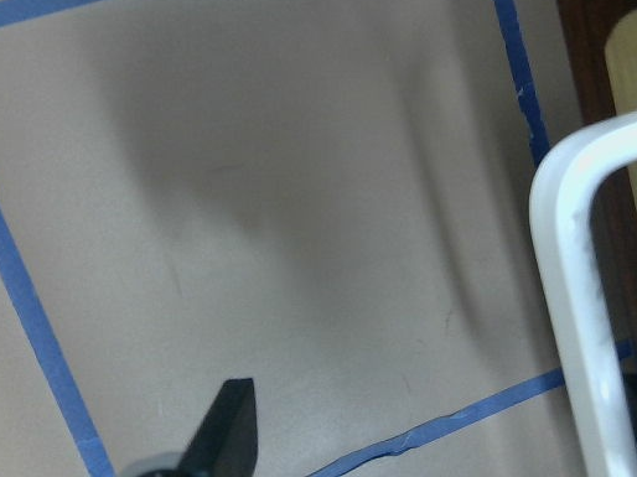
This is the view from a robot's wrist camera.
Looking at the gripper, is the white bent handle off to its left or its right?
right

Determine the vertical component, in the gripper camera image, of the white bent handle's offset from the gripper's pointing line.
60mm up

